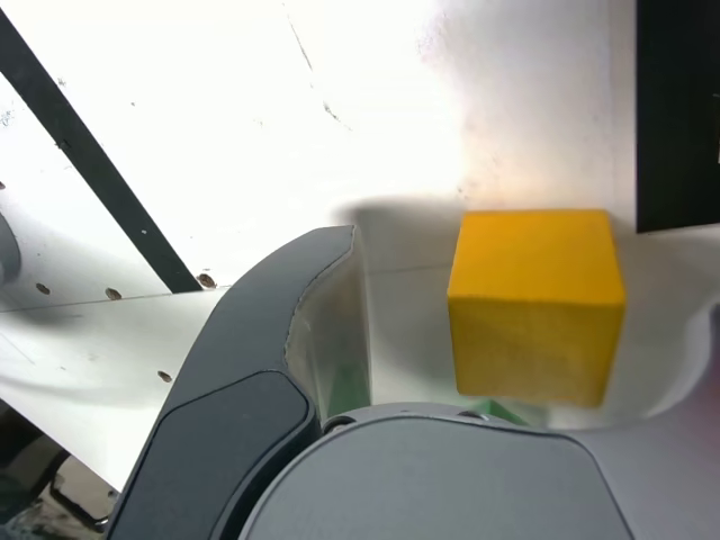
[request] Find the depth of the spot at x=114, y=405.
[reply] 31.5 centimetres.
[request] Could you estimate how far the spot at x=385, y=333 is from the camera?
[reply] 18.4 centimetres.
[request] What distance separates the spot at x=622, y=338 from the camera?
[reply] 15.1 centimetres.
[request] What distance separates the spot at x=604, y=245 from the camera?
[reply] 11.2 centimetres.
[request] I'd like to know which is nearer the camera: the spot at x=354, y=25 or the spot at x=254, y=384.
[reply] The spot at x=254, y=384.
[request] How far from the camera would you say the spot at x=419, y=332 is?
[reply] 17.8 centimetres.
